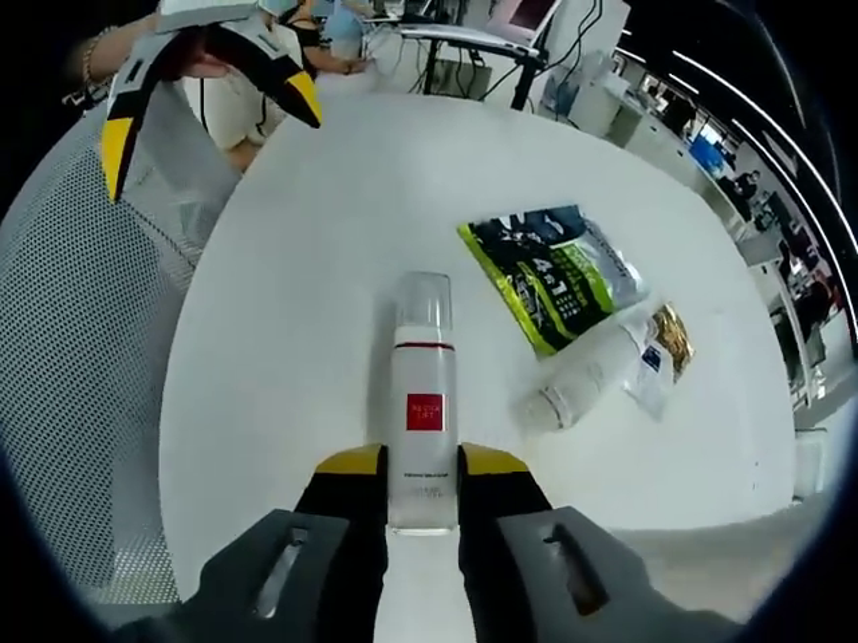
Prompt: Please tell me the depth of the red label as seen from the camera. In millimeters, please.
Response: 109 mm

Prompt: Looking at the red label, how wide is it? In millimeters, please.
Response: 14 mm

